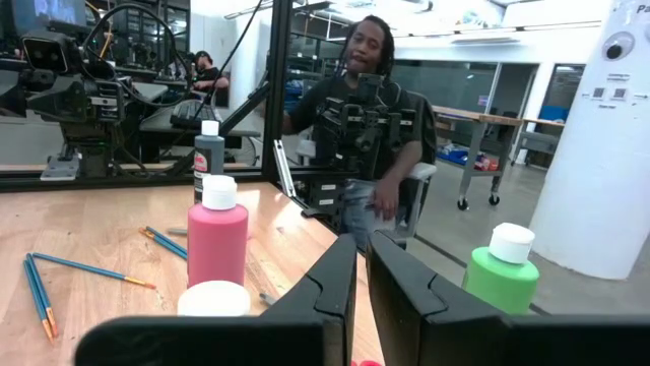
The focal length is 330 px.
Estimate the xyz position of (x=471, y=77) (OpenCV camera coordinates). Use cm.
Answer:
(215.3, -162.0, 488.6)

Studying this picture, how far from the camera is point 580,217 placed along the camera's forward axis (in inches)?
72.65

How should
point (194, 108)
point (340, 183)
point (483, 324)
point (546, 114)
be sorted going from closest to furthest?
1. point (483, 324)
2. point (340, 183)
3. point (194, 108)
4. point (546, 114)

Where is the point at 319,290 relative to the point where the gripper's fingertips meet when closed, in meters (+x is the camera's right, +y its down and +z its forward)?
(-0.012, 0.002, -0.042)

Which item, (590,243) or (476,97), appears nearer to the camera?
(590,243)

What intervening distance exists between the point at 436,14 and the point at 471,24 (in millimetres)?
541

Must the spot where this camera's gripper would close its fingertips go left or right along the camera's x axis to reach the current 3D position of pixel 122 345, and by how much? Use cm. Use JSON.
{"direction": "left", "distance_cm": 3.3}

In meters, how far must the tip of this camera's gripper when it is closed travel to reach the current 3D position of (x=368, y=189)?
0.860

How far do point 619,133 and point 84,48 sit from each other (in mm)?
2217

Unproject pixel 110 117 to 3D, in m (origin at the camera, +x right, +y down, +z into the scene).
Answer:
(-0.323, -0.102, 0.484)

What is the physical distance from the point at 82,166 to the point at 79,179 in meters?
0.028

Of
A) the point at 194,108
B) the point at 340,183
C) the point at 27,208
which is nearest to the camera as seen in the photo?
the point at 27,208

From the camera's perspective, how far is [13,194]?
0.555 m

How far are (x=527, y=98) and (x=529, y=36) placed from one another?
82.1 cm

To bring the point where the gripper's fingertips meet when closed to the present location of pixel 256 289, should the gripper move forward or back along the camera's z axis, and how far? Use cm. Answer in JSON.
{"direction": "forward", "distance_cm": 29.5}

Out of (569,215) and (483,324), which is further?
(569,215)

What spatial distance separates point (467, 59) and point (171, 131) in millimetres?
5015

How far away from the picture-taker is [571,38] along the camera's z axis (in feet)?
13.580

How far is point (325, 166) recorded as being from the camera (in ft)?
3.149

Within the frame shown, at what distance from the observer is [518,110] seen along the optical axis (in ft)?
15.071

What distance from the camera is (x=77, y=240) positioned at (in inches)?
17.77

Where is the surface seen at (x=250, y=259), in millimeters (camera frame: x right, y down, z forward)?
(-110, 104, 467)

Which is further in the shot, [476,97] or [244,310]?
[476,97]

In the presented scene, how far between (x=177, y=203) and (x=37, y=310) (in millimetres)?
310

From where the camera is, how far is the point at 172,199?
0.632 m

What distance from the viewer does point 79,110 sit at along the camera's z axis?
0.456m

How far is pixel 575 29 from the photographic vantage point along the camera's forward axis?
13.457 ft
